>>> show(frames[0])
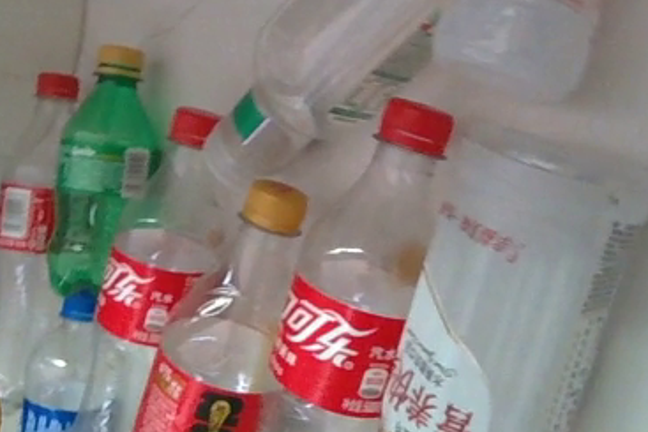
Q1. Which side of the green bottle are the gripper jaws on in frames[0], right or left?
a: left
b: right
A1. b: right

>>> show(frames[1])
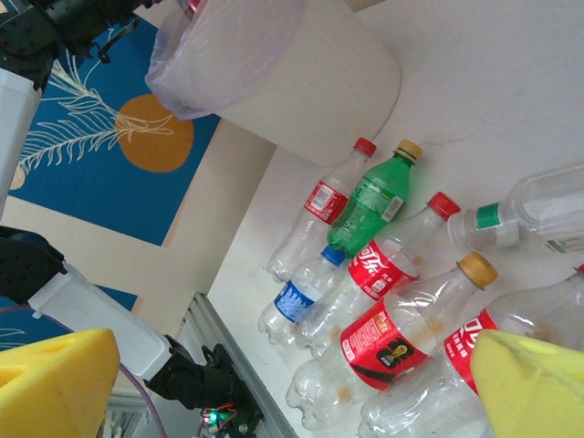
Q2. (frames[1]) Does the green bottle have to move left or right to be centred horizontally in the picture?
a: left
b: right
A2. a: left

